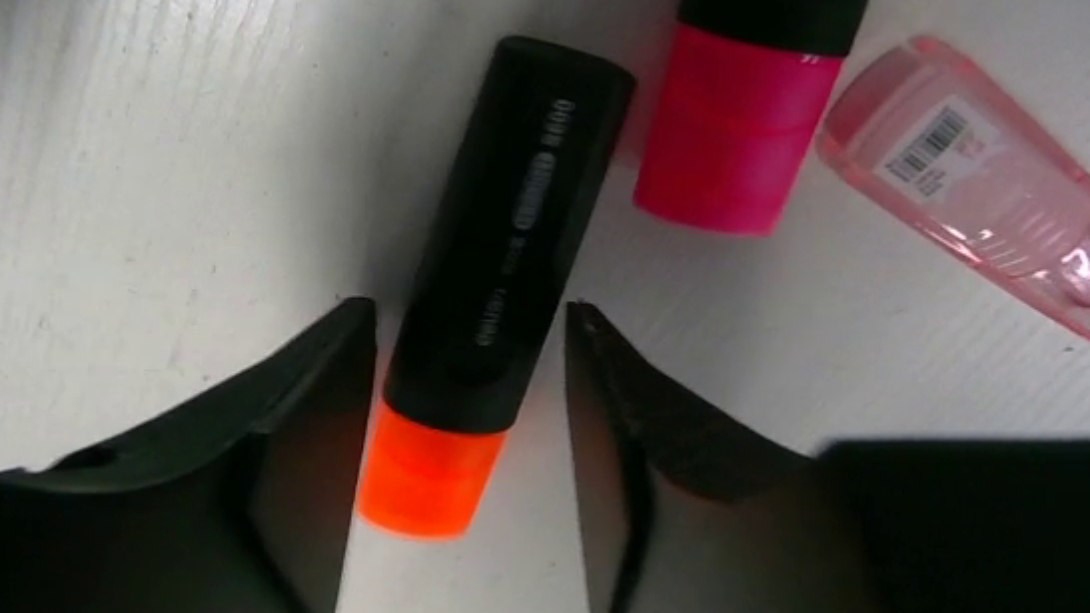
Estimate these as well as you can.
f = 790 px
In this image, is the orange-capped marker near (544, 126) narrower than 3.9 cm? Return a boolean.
true

